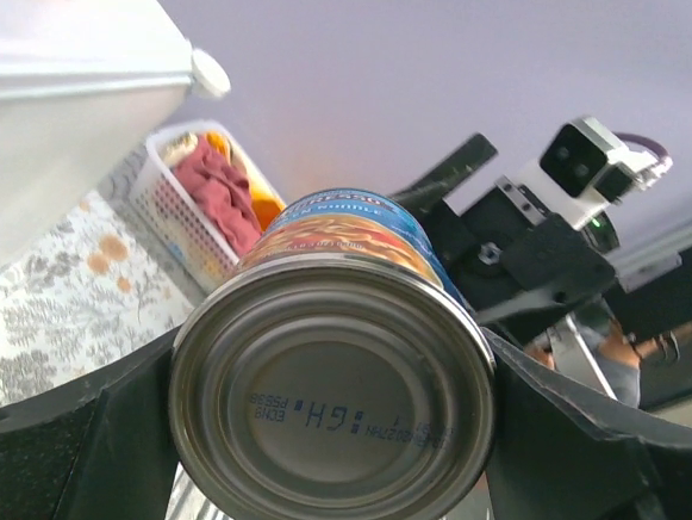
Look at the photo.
How far does the surface at (272, 2) lie from the point of view of this shot (cm)? Answer in a sentence.

Looking through the camera, the surface at (272, 2) is about 74.9 centimeters away.

Quick one: depth of the surface at (529, 335) (cm)? Answer in a sentence.

The camera sees the surface at (529, 335) at a depth of 29.8 centimeters.

Is the surface at (569, 293) nearer to the camera than the surface at (628, 482), or the other way round? Answer in a sentence.

In this photo, of the surface at (628, 482) and the surface at (569, 293), the one closer to the camera is the surface at (628, 482).

Report the depth value at the surface at (567, 131). (Unit: cm) Answer in a sentence.

The distance between the lens and the surface at (567, 131) is 31.7 centimeters.

